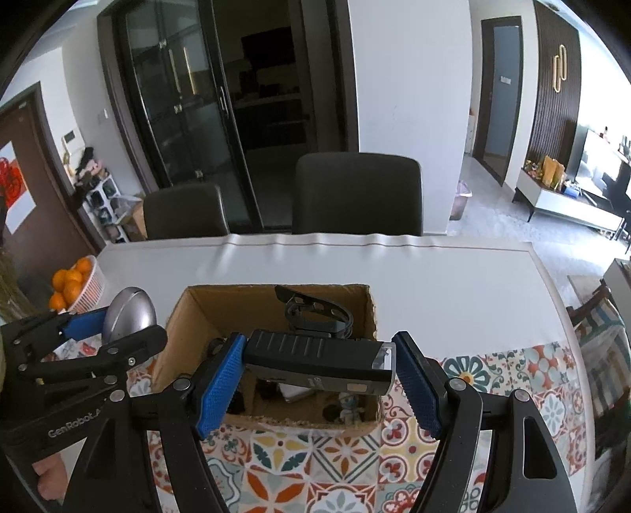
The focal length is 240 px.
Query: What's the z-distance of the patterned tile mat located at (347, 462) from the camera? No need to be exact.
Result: It's 25 cm away.
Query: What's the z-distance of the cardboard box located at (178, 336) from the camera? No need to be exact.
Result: It's 26 cm away.
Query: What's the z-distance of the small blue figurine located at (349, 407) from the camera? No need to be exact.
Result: It's 29 cm away.
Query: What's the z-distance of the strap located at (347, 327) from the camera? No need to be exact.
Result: It's 12 cm away.
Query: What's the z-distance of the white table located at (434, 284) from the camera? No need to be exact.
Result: It's 44 cm away.
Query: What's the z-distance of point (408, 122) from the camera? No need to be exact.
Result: It's 102 cm away.
